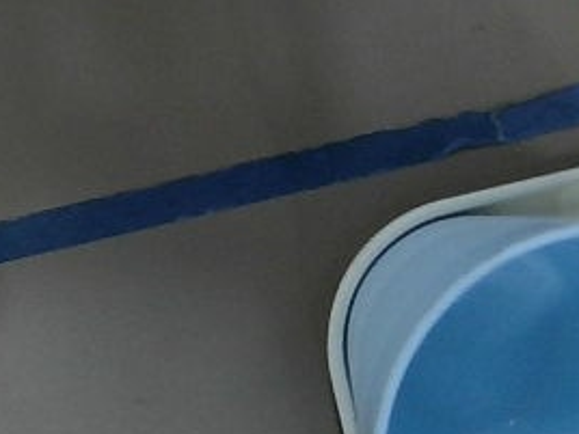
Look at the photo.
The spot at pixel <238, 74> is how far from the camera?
22.4 centimeters.

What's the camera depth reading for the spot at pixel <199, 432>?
23.6 centimeters.

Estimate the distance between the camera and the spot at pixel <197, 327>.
23.2 centimeters.

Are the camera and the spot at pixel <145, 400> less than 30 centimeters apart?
Yes.

